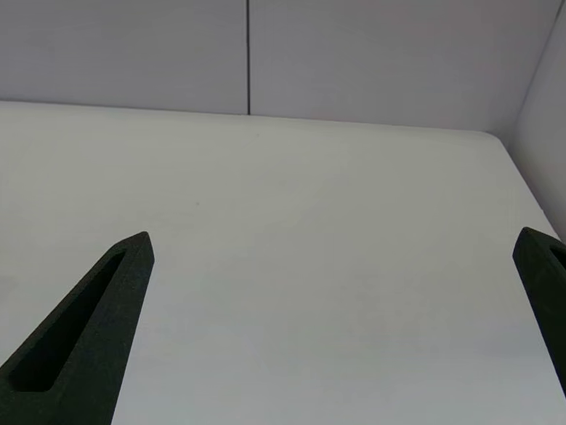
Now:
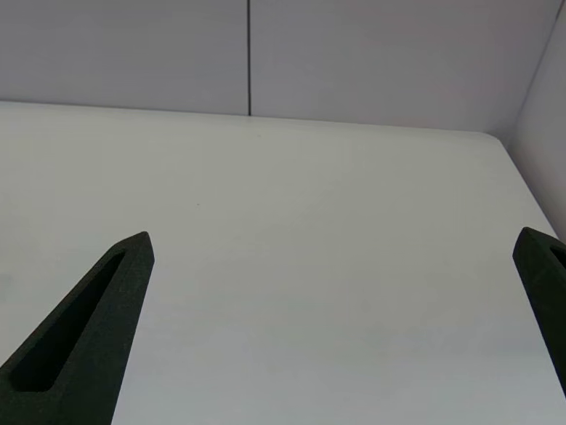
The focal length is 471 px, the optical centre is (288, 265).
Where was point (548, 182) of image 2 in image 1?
[548, 181]
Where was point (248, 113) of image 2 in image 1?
[247, 112]
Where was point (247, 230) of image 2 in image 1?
[247, 230]
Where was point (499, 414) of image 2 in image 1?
[500, 414]
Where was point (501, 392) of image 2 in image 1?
[502, 392]
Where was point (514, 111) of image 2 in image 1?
[513, 111]
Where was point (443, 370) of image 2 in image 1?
[444, 371]
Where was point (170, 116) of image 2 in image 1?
[169, 115]
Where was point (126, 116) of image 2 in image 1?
[125, 115]
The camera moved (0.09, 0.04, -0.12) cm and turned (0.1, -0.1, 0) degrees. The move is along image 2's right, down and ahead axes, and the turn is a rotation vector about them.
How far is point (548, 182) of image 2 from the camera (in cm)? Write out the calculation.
In image 1: (548, 181)
Lens distortion: small
With the camera's turn undone = (548, 181) rotated by (-0.1, 0.1, 0) degrees = (549, 182)
Parallax in x = 549 - 548 = 1 px, too small to triangulate
Depth by eye ≈ 61.5 cm
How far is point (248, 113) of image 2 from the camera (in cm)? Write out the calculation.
In image 1: (247, 112)
Lens distortion: small
With the camera's turn undone = (247, 112) rotated by (-0.1, 0.1, 0) degrees = (248, 113)
Parallax in x = 248 - 248 = 0 px, too small to triangulate
Depth by eye ≈ 72.4 cm
